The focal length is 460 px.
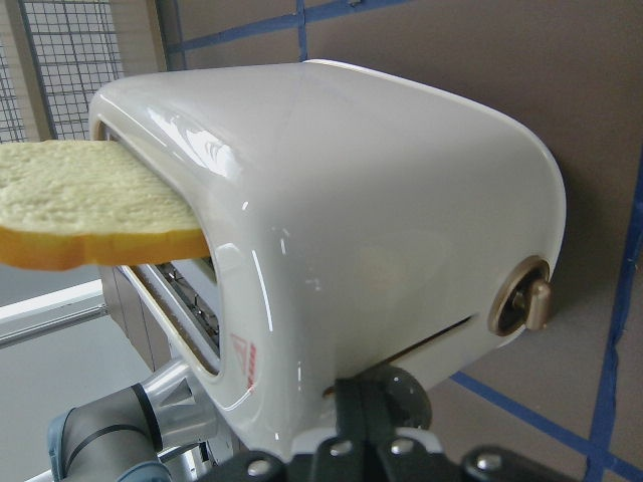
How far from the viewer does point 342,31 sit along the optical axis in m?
0.32

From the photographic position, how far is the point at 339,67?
0.29m

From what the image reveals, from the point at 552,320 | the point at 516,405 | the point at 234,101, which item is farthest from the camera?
the point at 516,405

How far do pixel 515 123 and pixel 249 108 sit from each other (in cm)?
12.4

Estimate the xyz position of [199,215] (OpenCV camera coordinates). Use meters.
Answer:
(-0.045, -0.008, 0.163)

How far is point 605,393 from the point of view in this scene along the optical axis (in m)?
0.23

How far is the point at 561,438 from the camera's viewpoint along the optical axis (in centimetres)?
26.0

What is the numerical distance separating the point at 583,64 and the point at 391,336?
0.15 meters

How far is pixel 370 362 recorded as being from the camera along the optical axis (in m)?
0.16

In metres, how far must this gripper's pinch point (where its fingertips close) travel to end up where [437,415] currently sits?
0.21

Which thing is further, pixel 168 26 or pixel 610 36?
pixel 168 26

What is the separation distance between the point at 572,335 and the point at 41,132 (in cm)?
54.0

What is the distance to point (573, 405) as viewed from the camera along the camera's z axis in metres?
0.25

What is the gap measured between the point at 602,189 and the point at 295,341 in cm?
15.8

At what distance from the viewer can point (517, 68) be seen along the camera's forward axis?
226 mm

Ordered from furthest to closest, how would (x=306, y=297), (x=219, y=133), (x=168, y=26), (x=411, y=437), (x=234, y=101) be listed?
(x=168, y=26) > (x=234, y=101) > (x=219, y=133) > (x=306, y=297) > (x=411, y=437)

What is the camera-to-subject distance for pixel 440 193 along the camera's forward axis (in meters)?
0.17

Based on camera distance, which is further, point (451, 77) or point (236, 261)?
point (451, 77)

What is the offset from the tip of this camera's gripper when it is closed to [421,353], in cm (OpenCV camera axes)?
(2.5, -1.6, 1.8)

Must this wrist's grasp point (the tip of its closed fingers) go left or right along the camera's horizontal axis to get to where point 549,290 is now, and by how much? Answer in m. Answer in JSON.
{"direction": "right", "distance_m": 0.084}

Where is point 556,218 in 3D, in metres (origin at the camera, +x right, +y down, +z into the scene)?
(0.102, -0.009, 0.208)

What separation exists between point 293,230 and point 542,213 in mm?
119

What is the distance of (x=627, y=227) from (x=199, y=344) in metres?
0.20

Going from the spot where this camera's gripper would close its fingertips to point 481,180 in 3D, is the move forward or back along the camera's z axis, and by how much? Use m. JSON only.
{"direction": "forward", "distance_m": 0.024}

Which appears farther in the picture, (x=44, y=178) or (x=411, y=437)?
(x=44, y=178)

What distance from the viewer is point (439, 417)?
0.34 meters

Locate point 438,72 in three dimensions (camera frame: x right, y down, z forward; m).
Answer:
(0.063, -0.094, 0.264)
